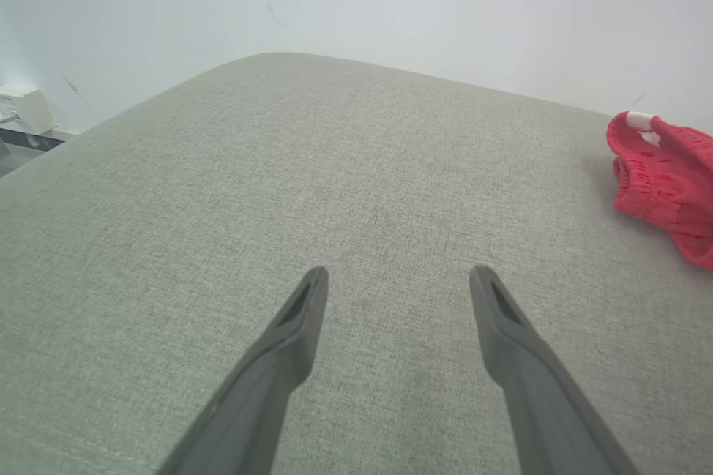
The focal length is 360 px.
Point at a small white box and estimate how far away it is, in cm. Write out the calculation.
Pixel: (18, 99)
Edges: (13, 85), (35, 134)
Size in the image = √((35 − 13)² + (134 − 85)²) = 54 px
Physical size ≈ 10.6 cm
Depth = focal length × physical size ÷ size in the image = 360 × 10.6 ÷ 54 = 70.7 cm
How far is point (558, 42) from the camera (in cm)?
49.8
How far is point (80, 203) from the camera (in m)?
0.219
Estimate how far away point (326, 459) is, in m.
0.146
